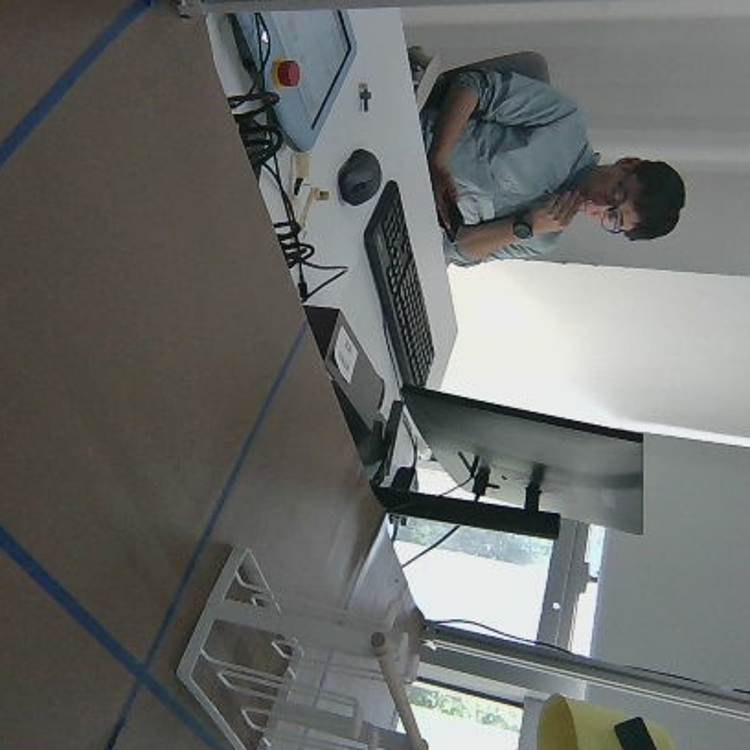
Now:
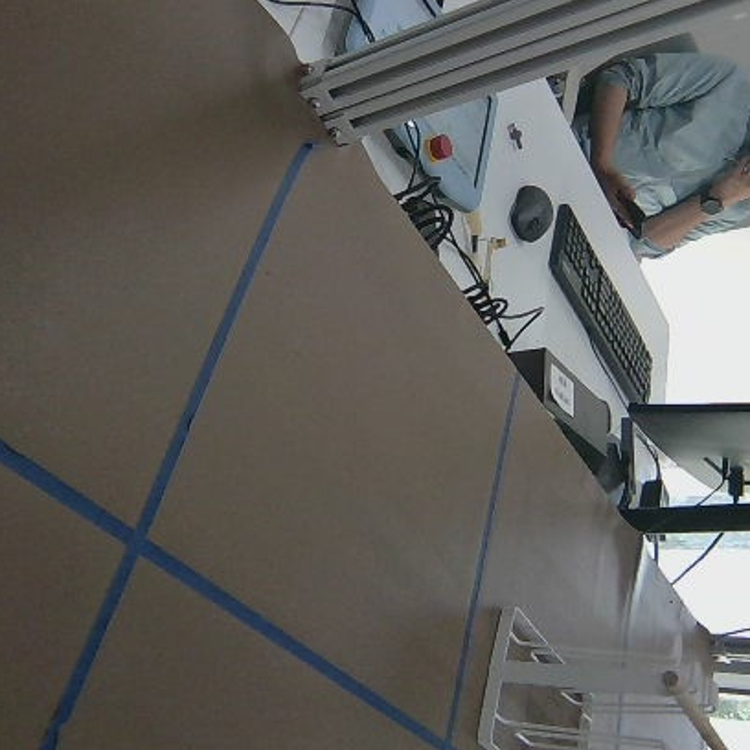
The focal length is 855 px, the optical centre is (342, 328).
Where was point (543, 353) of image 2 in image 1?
[336, 314]
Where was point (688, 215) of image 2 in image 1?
[500, 234]
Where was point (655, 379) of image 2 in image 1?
[433, 375]
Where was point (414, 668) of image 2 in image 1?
[125, 585]
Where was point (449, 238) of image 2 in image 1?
[273, 167]
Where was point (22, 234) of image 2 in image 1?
out of view
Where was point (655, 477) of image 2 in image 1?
[410, 464]
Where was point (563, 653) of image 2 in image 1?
[283, 602]
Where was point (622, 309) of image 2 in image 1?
[420, 300]
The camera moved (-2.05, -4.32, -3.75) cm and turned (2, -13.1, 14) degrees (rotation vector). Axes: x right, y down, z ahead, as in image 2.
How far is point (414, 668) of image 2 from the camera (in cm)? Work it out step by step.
In image 1: (125, 585)
Lens distortion: small
Without the rotation = (125, 585) rotated by (-2, 13.1, -14) degrees = (393, 632)
Parallax in y = 632 − 668 = -36 px
Pixels from centre = 632 − 328 = 304 px
Depth = (focal length × move down − pixels from centre × move ahead) ÷ parallax = (855 × (-4.32) − 304 × (-3.75)) ÷ (-36) = (-3693.6 − (-1140)) ÷ (-36) = -2553.6 ÷ (-36) = 70.9 cm
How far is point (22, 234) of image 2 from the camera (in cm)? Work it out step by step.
In image 1: out of view, so can't triangulate
Estimated depth ≈ 46.3 cm
